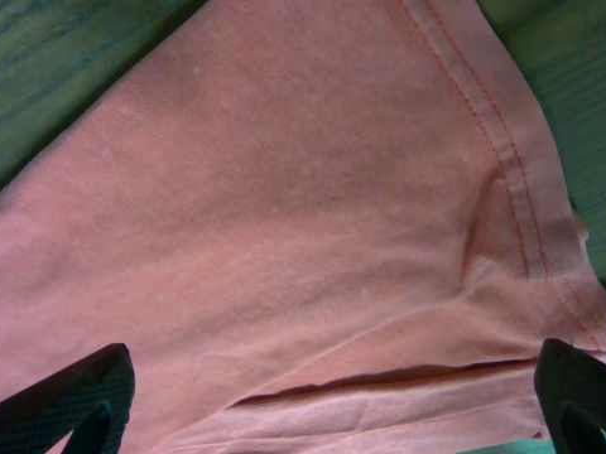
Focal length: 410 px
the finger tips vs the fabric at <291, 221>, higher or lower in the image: lower
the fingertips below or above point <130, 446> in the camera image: above
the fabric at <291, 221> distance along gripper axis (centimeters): 7.7
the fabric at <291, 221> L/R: left
